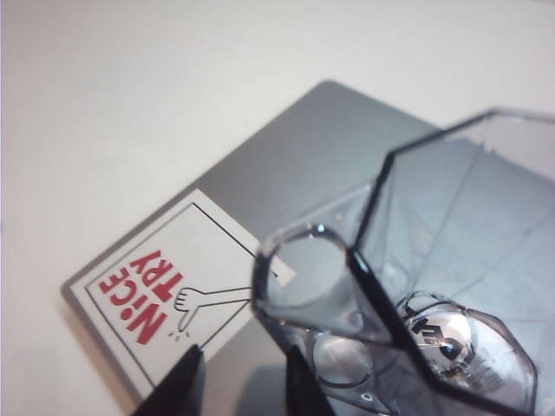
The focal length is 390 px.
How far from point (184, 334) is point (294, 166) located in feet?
0.38

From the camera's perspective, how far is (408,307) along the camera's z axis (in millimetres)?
185

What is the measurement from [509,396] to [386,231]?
89 mm

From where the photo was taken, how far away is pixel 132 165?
0.30 m

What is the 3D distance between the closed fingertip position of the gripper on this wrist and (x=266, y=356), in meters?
0.09

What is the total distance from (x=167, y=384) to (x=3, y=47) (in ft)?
1.77

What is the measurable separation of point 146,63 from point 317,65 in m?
0.17

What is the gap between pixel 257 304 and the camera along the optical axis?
0.20m

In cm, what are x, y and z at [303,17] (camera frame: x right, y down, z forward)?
(2.0, -18.6, 39.0)

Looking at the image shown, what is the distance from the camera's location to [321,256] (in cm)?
20.7

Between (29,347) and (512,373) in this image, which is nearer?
(512,373)

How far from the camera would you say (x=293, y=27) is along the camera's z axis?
382 millimetres

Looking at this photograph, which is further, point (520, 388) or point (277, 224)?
point (277, 224)

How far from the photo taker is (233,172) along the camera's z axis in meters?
0.25

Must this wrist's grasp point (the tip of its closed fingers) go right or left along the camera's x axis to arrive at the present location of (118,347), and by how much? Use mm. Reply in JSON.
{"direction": "left", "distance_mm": 73}

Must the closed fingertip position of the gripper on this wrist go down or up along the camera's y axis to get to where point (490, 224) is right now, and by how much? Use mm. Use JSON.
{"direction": "up", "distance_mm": 28}

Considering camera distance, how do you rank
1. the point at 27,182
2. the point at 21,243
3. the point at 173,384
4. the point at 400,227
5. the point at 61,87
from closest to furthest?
1. the point at 173,384
2. the point at 400,227
3. the point at 21,243
4. the point at 27,182
5. the point at 61,87

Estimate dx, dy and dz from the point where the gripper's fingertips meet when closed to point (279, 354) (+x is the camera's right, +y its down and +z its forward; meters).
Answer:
(0.008, 0.031, 0.086)

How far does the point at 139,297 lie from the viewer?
211 mm

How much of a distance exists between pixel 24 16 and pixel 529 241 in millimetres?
611

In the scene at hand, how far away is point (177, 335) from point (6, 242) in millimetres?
169

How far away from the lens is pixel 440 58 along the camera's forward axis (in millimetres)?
318

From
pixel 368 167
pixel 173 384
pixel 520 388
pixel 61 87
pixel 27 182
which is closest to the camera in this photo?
pixel 173 384

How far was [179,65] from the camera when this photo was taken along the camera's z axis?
1.236ft

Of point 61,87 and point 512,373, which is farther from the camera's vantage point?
point 61,87

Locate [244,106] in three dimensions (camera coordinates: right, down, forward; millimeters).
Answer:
(-32, -83, 324)

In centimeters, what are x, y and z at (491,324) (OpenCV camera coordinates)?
(9.2, 5.2, 17.5)
